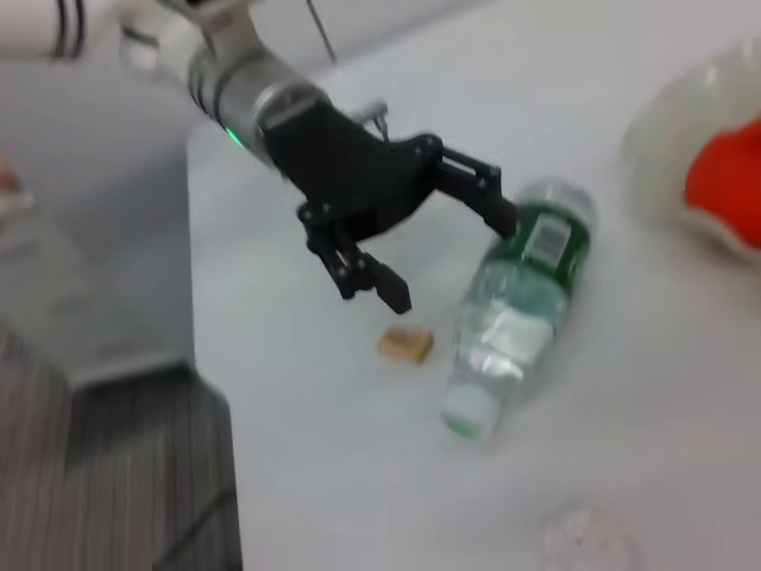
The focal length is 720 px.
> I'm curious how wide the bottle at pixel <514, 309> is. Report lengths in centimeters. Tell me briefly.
Probably around 5.7 cm.
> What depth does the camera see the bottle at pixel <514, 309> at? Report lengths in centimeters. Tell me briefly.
41.0 cm.
